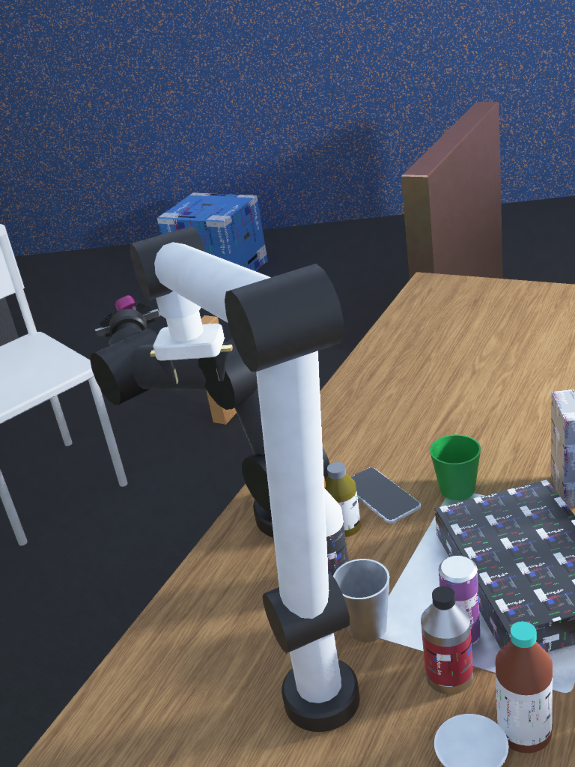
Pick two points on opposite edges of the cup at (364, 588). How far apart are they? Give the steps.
Actual span ~ 11.8 cm
Edges: (357, 559), (378, 638)
Apparent span = sqrt((378 - 357)**2 + (638 - 559)**2) = 82 px
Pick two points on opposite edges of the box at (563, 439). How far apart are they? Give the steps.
Actual span ~ 18.3 cm
Edges: (563, 391), (563, 500)
Apparent span = 500 - 391 = 109 px
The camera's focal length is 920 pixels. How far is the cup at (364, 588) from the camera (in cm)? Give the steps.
Depth = focal length * actual span / apparent span = 920 * 11.8 / 82 = 132.4 cm
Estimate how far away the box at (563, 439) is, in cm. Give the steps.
Depth = focal length * actual span / apparent span = 920 * 18.3 / 109 = 154.5 cm
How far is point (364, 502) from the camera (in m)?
1.631
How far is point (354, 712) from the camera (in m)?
1.251
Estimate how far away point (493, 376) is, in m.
1.931
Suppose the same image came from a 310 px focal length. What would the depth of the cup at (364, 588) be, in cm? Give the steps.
Depth = focal length * actual span / apparent span = 310 * 11.8 / 82 = 44.6 cm
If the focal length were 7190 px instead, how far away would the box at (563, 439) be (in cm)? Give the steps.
Depth = focal length * actual span / apparent span = 7190 * 18.3 / 109 = 1207.1 cm
